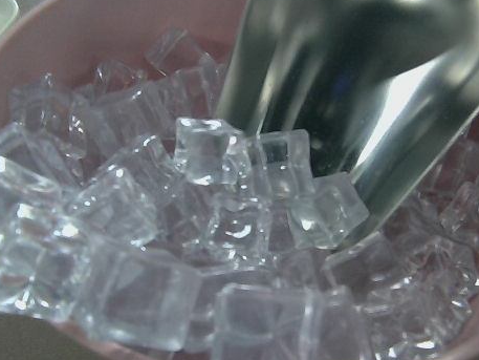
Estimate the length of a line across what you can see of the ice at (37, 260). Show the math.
True size ≈ 2.5 cm
Endpoints: (27, 314), (48, 209)
Size in pixels = √((48 − 27)² + (314 − 209)²) = 107 px
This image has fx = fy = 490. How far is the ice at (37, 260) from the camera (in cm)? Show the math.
Depth = focal length × true size / size in pixels = 490 × 2.5 / 107 = 11.4 cm
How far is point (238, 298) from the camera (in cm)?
10.7
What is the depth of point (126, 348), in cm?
10.9
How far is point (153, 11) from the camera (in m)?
0.229
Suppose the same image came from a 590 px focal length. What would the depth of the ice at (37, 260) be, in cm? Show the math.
Depth = focal length × true size / size in pixels = 590 × 2.5 / 107 = 13.8 cm
